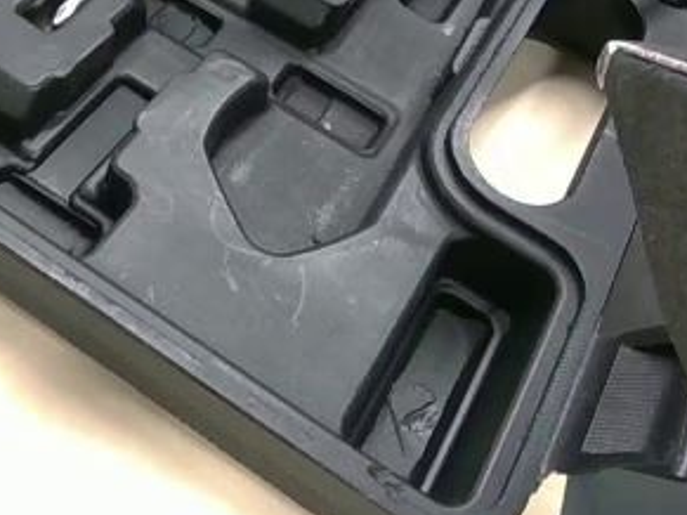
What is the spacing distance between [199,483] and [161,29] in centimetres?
11.4

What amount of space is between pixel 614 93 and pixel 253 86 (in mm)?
132

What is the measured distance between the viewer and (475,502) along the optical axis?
180 millimetres

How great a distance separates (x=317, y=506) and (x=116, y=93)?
10.6 cm

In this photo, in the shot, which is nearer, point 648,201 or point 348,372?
point 648,201

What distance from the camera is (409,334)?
0.678 ft

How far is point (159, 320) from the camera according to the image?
0.583 feet

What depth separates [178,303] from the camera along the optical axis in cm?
18.6

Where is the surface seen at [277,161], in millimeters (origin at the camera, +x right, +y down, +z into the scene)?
(-16, -23, 222)

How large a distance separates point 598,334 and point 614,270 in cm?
1.6

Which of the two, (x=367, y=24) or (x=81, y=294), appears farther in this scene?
(x=367, y=24)

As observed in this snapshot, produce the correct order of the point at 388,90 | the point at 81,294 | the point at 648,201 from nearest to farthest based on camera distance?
the point at 648,201, the point at 81,294, the point at 388,90

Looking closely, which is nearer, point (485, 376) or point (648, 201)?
point (648, 201)

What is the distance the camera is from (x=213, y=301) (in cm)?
18.9

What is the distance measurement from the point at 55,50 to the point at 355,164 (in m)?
0.077

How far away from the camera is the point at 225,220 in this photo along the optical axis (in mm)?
199

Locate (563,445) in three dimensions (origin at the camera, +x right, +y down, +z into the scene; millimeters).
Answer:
(42, 36, 192)

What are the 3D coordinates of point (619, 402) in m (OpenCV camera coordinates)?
(0.054, 0.028, 0.195)

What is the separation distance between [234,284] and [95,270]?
2.9 cm

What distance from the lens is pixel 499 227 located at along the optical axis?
21.4 cm

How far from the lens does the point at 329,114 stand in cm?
23.5

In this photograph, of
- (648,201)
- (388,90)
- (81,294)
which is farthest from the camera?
(388,90)

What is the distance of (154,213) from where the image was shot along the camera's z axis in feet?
0.640
